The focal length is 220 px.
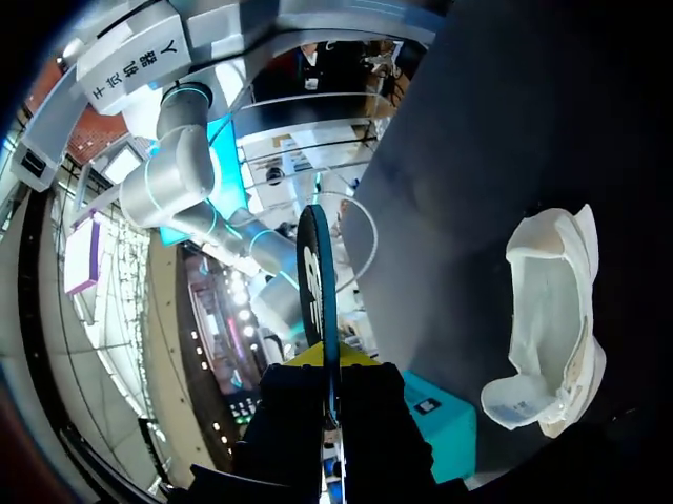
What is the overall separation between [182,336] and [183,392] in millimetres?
1644

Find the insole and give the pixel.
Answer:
(317, 285)

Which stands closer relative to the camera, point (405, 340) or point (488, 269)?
point (488, 269)

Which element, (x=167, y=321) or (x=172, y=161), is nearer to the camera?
(x=172, y=161)

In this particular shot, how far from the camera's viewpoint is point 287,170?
2496 mm

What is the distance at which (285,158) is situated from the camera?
2460 millimetres

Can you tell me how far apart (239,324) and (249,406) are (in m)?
2.83

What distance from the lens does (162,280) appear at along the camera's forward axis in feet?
15.62

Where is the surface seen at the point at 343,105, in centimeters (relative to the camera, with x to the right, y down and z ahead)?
(7.9, -136.9, 166.7)

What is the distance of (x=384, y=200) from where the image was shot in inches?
21.63

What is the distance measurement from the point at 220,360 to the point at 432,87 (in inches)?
291.93

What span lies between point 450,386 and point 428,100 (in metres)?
0.61

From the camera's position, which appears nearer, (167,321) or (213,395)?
(167,321)

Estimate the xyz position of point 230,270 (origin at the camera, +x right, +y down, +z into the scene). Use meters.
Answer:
(-3.220, 0.407, 6.387)

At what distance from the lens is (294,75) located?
1453 millimetres

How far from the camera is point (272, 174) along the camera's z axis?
11.663 feet

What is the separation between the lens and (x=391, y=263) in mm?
613

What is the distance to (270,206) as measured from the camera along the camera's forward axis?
437.9 centimetres
